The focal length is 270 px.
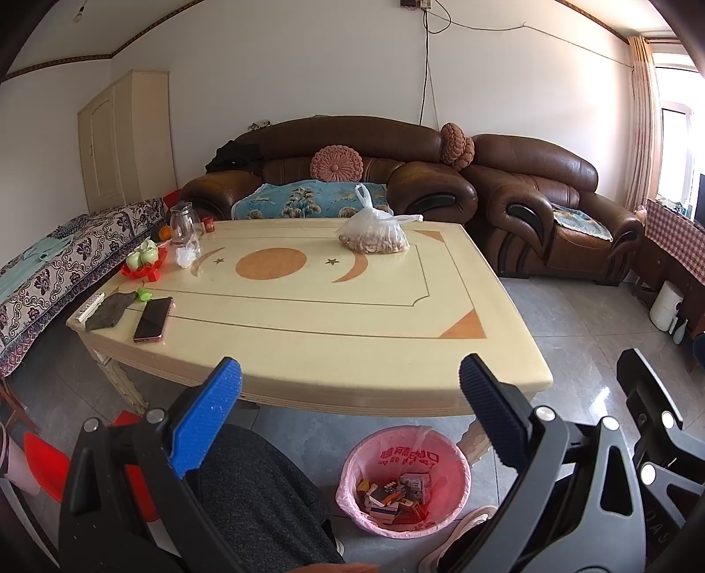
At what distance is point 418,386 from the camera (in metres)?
0.40

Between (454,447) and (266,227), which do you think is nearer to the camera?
(454,447)

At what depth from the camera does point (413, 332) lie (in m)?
0.50

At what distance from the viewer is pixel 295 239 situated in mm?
889

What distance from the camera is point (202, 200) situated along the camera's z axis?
1.53 metres

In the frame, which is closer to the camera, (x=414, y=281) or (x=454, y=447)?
(x=454, y=447)

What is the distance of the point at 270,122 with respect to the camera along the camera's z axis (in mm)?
1989

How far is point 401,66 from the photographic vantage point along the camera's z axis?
1639 mm

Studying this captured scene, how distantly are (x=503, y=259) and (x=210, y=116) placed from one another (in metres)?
2.77

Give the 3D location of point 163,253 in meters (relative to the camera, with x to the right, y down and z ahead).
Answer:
(-0.671, -0.107, 0.785)

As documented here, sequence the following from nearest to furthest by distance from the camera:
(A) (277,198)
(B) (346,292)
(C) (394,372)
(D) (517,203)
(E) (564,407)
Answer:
1. (C) (394,372)
2. (B) (346,292)
3. (E) (564,407)
4. (D) (517,203)
5. (A) (277,198)

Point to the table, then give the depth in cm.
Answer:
(397, 353), 45.7 cm

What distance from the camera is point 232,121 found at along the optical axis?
200.5cm

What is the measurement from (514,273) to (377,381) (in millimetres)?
1509

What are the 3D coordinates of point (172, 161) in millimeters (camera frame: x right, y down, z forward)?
(-1977, -1328, 2262)

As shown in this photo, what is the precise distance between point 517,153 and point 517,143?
104mm

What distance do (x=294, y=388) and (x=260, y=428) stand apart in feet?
1.71

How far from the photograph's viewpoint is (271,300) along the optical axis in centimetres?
59.4
